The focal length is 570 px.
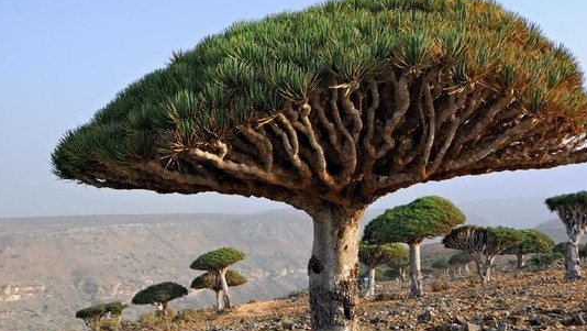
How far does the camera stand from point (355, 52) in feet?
23.4

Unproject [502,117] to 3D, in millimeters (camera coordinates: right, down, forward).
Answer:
(3028, -701, 8127)

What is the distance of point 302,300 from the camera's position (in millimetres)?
36056

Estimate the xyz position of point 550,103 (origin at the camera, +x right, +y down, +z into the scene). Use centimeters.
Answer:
(341, -82, 743)

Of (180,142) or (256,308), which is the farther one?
(256,308)

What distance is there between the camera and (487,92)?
7700mm

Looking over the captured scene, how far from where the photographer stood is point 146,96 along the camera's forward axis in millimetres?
8845

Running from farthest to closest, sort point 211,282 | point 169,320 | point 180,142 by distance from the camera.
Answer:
point 211,282 → point 169,320 → point 180,142

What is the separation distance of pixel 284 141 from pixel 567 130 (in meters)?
4.36

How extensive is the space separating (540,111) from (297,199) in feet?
12.9

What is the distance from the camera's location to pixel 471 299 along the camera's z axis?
63.9 feet

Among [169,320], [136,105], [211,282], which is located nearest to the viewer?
[136,105]

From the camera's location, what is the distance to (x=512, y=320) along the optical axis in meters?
12.1

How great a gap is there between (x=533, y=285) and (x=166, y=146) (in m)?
21.9

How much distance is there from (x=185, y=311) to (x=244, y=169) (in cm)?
3059

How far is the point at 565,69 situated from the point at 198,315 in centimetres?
3128

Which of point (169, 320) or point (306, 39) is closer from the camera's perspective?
point (306, 39)

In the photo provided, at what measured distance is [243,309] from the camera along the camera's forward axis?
34979 mm

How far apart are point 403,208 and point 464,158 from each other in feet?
67.1

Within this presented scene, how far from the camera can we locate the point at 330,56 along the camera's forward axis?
721 cm

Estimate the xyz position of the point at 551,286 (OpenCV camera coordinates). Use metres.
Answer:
(10.48, 4.91, 22.61)

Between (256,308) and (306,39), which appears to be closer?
(306,39)

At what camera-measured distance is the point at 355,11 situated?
9.05 meters
